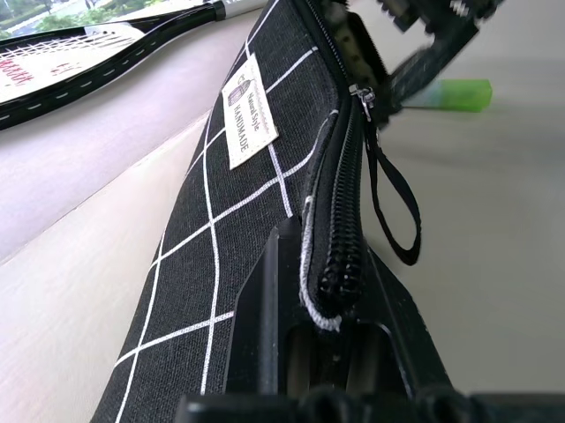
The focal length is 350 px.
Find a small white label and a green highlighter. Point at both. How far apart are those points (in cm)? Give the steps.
Small white label: pixel (250, 125), depth ≈ 15.0 cm
Green highlighter: pixel (446, 94), depth ≈ 25.6 cm
Gap across the image ≈ 14.4 cm
Depth gap = 25.6 - 15.0 = 10.6 cm
Total distance = √(gap across the image² + depth gap²) = √(14.4² + 10.6²) = 17.9 cm
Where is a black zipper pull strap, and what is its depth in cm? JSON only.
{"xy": [409, 256], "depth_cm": 16.0}
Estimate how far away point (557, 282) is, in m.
0.146
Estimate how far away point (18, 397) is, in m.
0.120
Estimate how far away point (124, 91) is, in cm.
29.9
